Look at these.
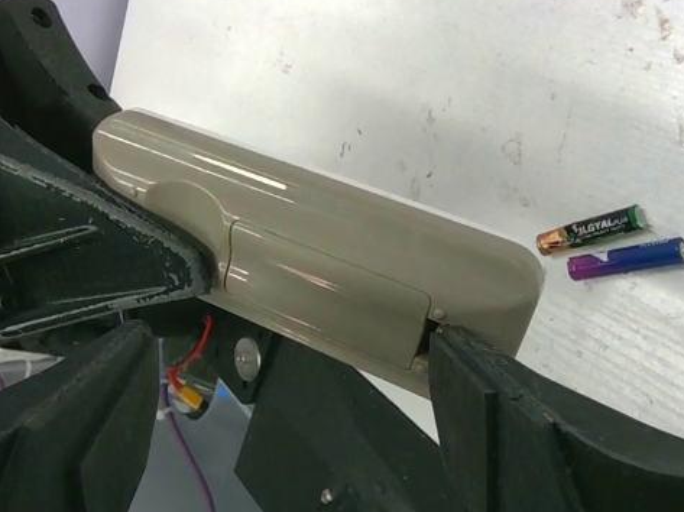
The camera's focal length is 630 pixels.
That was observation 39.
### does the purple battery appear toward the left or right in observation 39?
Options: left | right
right

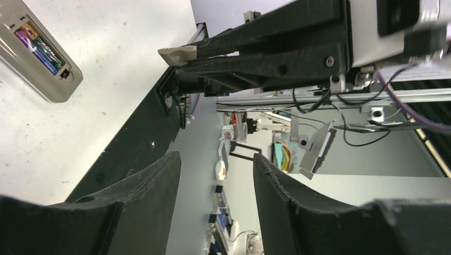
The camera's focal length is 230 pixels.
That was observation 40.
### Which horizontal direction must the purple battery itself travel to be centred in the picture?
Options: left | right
right

